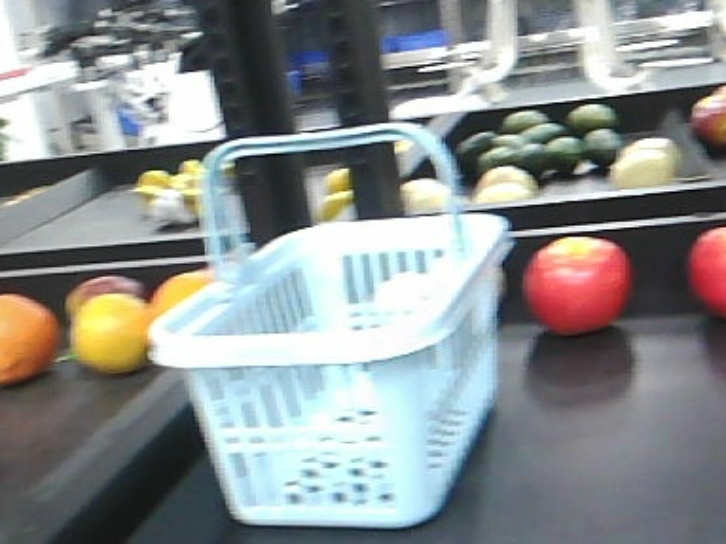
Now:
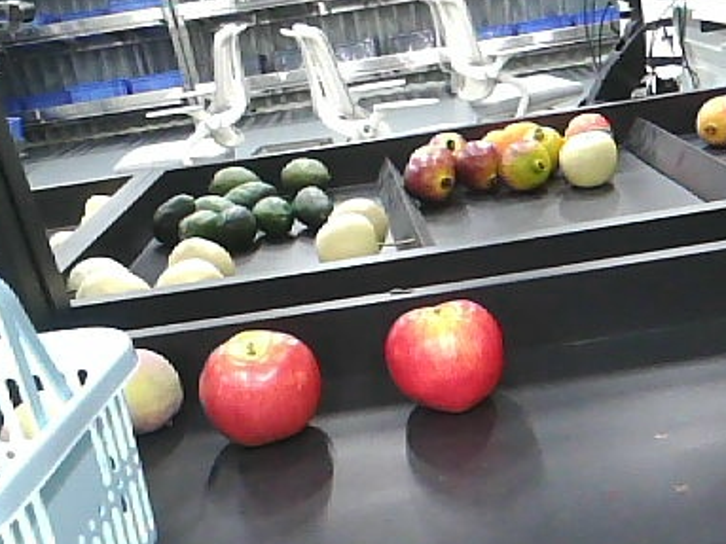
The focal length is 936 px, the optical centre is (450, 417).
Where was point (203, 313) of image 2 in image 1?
[520, 226]
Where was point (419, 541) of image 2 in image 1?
[721, 413]
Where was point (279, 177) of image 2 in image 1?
[568, 120]
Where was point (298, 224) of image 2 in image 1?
[585, 164]
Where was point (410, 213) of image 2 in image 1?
[698, 155]
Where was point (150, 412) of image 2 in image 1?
hidden
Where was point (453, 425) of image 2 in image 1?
out of view
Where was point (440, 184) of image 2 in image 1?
out of view
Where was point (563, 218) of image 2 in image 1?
out of view
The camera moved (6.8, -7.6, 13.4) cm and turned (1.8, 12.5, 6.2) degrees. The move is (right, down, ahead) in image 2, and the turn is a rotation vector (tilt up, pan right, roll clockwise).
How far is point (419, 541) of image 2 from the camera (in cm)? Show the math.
In image 1: (721, 413)
Lens distortion: small
Corrected for the turn = (721, 413) rotated by (-1.8, -12.5, -6.2) degrees = (510, 425)
Shift in y = 425 - 541 = -116 px
Pixels from centre = 425 - 417 = 8 px
Depth = (focal length × move down - pixels from centre × move ahead) / shift = (936 × (-7.6) - 8 × 13.4) / (-116) = (-7113.6 - 107.2) / (-116) = -7220.8 / (-116) = 62.2 cm
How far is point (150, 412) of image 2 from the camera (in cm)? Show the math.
In image 1: hidden, so can't triangulate
Depth ≈ 82.2 cm
